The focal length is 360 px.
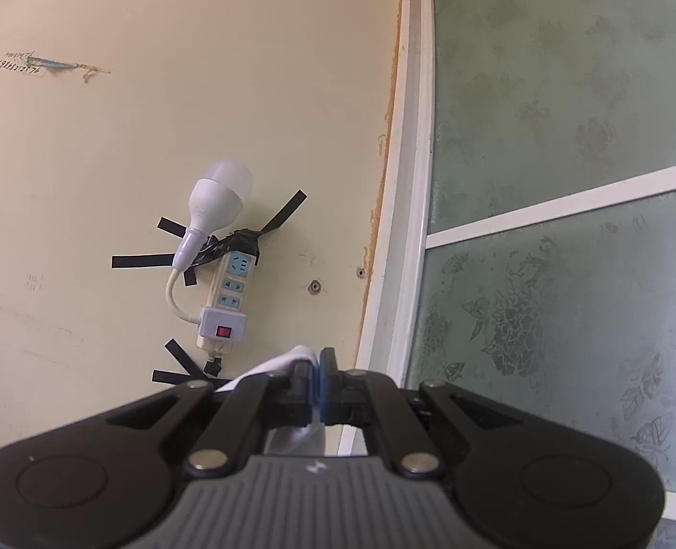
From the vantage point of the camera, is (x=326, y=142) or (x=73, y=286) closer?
(x=73, y=286)

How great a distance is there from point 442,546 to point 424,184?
0.561 meters

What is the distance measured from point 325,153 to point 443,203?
0.703 feet

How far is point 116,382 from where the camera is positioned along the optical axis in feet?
1.365

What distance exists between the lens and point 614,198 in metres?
0.266

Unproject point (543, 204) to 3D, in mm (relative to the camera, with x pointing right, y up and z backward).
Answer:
(230, 79, -347)

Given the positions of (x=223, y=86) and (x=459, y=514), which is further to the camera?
(x=223, y=86)

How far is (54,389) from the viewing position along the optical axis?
371mm

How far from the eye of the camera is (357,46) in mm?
633

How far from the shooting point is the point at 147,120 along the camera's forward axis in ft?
1.480

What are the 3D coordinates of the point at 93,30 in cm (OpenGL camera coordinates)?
(-41.0, 42.6, -39.8)

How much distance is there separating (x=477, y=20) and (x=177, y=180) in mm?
597

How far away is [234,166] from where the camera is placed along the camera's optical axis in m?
0.429

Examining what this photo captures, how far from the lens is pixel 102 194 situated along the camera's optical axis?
0.423m

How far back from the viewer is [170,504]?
0.141 ft

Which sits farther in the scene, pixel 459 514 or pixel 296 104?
pixel 296 104

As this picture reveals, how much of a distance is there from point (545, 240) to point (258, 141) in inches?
17.05
